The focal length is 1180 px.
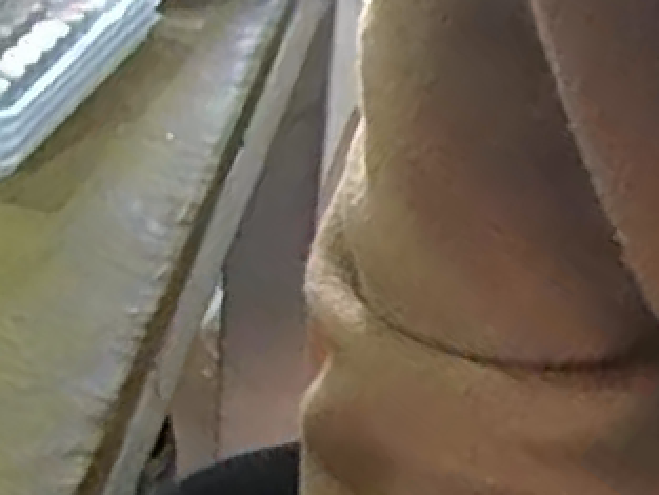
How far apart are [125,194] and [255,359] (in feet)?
0.73

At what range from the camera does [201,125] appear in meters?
0.39

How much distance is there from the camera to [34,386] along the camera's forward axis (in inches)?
10.64

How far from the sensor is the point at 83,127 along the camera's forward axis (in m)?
0.38

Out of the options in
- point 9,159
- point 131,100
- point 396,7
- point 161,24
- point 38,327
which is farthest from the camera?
point 161,24

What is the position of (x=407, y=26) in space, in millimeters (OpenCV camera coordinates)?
(16, -46, 246)

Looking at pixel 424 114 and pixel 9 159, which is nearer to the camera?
pixel 424 114

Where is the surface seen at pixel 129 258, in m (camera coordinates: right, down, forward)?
(-0.055, 0.003, 0.323)

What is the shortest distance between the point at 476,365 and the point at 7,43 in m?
0.20

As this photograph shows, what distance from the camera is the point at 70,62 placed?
371 millimetres

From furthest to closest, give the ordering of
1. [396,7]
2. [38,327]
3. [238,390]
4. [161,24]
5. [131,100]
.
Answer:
[238,390] > [161,24] > [131,100] > [38,327] > [396,7]

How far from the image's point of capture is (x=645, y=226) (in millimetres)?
209

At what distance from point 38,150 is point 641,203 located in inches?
8.30

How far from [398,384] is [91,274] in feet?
0.31

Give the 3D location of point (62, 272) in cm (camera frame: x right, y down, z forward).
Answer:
(-7.2, 0.7, 31.4)

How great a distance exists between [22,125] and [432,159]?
0.478ft

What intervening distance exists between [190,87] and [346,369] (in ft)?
0.54

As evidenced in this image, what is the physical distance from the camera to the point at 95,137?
1.230ft

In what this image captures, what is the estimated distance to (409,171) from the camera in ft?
0.85

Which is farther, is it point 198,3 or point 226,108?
point 198,3

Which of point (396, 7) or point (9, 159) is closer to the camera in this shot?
point (396, 7)

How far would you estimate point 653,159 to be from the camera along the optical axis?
198 mm

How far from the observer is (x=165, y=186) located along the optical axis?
352 mm
